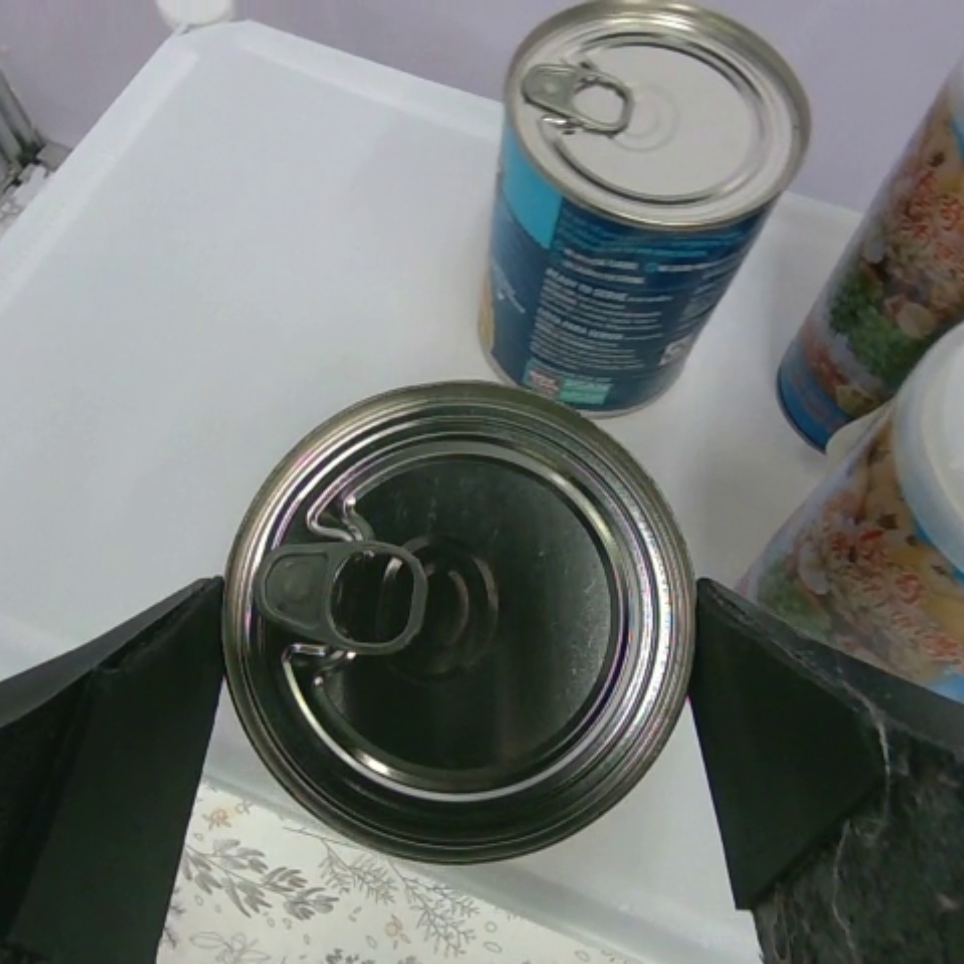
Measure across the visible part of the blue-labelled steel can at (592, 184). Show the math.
Actual size ≈ 7.7 cm
Endpoints: (504, 133), (737, 267)
Size in the image = √((737 - 504)² + (267 - 133)²) = 269 px
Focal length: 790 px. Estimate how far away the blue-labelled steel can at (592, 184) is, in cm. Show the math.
Distance = focal length × actual size / size in the image = 790 × 7.7 / 269 = 22.6 cm
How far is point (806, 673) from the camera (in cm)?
9.3
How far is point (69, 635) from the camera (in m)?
0.249
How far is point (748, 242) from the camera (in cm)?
22.1
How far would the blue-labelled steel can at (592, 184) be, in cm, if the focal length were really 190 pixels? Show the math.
Distance = focal length × actual size / size in the image = 190 × 7.7 / 269 = 5.4 cm
